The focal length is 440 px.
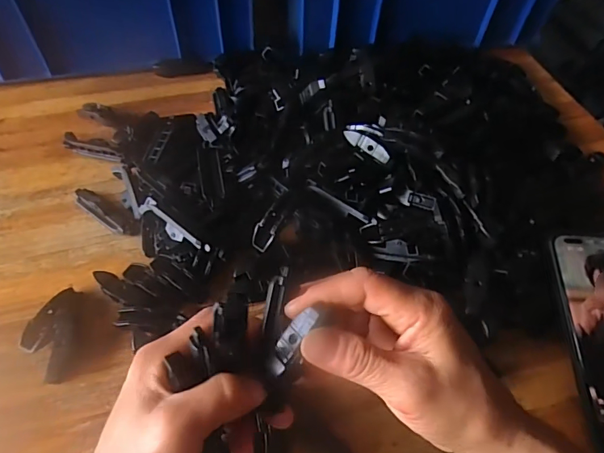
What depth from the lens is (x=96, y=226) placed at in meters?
0.386

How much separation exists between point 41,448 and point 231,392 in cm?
17.2

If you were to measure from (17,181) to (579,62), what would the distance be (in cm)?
81.1

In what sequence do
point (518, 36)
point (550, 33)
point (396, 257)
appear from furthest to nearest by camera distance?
point (550, 33)
point (518, 36)
point (396, 257)

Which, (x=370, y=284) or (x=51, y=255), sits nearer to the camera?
(x=370, y=284)

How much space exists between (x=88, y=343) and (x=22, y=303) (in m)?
0.068

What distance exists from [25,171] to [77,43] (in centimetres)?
16.0

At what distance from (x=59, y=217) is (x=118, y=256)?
7.2cm

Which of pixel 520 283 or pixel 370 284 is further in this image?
pixel 520 283

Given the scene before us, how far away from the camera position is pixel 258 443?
0.934 feet

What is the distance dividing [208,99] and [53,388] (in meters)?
0.324

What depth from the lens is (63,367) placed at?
1.019 ft

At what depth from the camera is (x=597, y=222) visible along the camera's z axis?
38.8cm

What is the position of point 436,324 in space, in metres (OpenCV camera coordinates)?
(0.067, 0.049, 0.218)

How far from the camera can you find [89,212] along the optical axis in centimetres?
39.0

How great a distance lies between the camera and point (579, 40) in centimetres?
70.7

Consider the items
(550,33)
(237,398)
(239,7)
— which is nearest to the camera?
(237,398)

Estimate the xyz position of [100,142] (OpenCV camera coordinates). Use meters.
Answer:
(-0.194, -0.080, 0.422)

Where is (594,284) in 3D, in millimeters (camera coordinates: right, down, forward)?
(223, 45, 337)

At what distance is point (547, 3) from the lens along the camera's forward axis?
54.3 cm

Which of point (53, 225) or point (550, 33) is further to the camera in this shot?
point (550, 33)

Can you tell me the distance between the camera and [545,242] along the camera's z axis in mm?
353

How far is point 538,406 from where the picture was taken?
307 mm
